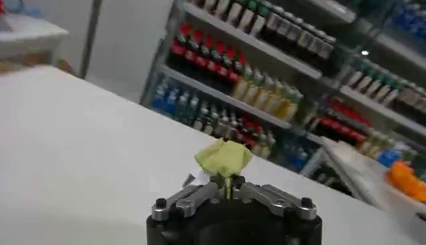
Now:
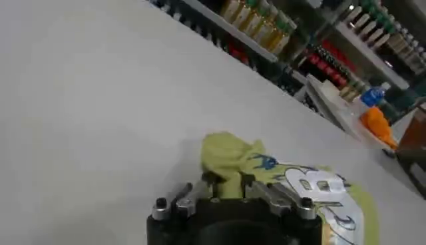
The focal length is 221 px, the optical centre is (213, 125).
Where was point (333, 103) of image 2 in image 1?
[350, 165]
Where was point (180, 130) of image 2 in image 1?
hidden
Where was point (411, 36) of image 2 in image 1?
[422, 89]
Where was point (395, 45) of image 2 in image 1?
[407, 98]
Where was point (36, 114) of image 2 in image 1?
out of view
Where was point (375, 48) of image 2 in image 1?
[386, 104]
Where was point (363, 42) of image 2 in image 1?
[372, 100]
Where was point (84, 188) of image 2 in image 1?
out of view
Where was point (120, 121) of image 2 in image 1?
out of view
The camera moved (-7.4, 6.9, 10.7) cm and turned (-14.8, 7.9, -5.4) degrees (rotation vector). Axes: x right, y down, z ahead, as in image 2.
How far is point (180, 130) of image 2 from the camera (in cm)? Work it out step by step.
Same point in image 1: hidden, so can't triangulate
Depth ~ 24.8 cm
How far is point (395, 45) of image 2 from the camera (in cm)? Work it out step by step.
Same point in image 1: (407, 98)
Lens distortion: small
Without the rotation = (407, 98) rotated by (14.8, -7.9, 5.4) degrees = (371, 60)
Parallax in x = 371 - 395 = -24 px
Pixels from centre = 371 - 213 = 158 px
Depth = (focal length * move right - pixels from centre * move ahead) / parallax = (221 * (-7.4) - 158 * 10.7) / (-24) = (-1635.4 - 1690.6) / (-24) = -3326 / (-24) = 138.6 cm
